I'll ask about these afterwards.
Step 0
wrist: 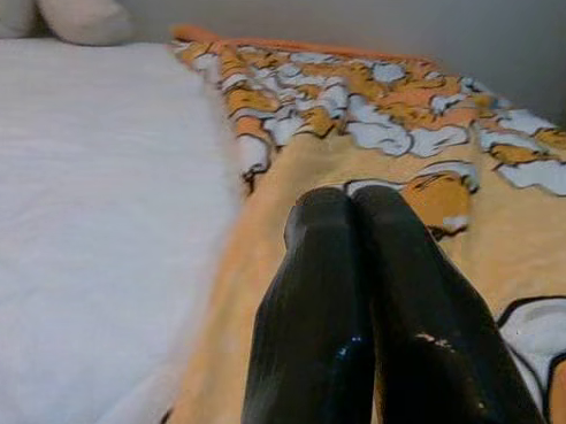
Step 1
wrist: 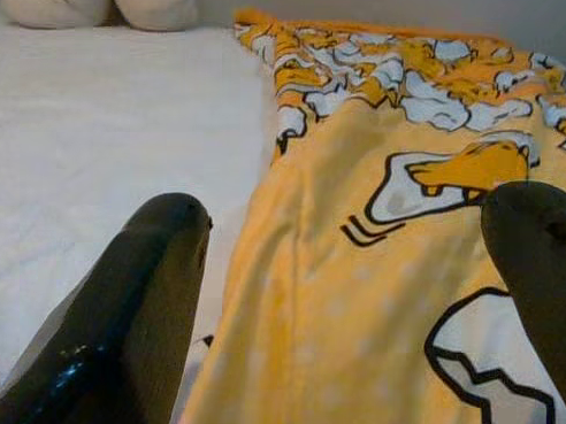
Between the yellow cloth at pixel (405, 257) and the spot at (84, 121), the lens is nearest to the yellow cloth at pixel (405, 257).
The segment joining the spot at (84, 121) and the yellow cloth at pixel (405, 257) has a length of 19 in.
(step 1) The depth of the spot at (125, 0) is 47 in.
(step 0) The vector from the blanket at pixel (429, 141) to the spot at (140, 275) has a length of 18 in.
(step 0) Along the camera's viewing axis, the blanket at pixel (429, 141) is 26 in out.
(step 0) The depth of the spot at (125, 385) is 12 in.
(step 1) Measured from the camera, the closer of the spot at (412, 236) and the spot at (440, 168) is the spot at (412, 236).
